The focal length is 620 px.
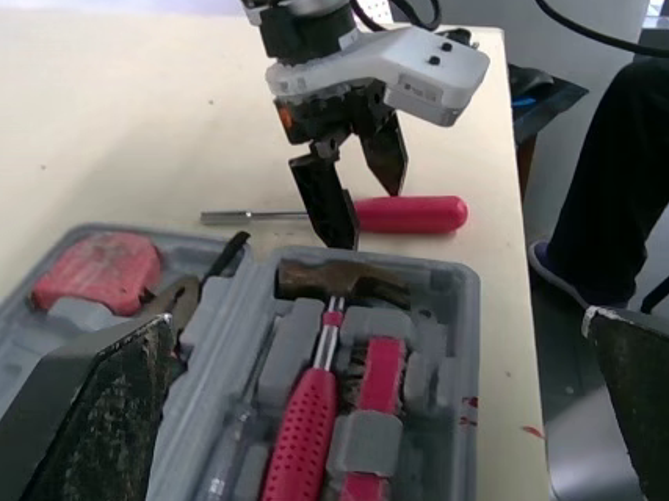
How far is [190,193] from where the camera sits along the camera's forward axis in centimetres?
42.9

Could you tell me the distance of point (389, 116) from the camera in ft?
1.146

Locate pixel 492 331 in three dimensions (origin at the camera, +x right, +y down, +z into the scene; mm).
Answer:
(83, 43, 323)

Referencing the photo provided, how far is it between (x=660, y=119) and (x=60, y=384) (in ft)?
3.709

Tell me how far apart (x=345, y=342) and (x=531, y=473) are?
10.2cm

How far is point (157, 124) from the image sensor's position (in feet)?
1.689

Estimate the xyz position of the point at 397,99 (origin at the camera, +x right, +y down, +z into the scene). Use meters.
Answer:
(0.030, -0.073, 0.299)

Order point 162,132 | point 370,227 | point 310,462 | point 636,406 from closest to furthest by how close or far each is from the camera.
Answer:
point 636,406, point 310,462, point 370,227, point 162,132

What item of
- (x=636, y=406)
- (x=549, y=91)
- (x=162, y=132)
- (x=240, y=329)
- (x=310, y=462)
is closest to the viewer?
(x=636, y=406)

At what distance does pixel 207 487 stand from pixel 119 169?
289 millimetres

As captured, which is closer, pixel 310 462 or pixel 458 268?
pixel 310 462

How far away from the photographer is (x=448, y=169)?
1.491 feet

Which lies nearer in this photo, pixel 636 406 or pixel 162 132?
pixel 636 406

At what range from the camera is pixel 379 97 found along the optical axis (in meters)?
0.327

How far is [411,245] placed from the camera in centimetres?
38.3

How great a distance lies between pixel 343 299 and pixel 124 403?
0.795ft

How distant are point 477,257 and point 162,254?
0.616 ft

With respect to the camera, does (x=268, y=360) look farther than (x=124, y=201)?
No

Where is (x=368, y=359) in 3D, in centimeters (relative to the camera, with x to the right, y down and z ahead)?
(1.6, 5.1, 28.6)

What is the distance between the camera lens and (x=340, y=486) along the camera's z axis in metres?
0.237

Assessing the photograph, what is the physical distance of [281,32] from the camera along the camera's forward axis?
11.82 inches

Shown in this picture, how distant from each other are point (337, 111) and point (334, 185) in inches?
1.60

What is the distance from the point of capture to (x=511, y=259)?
0.372 m
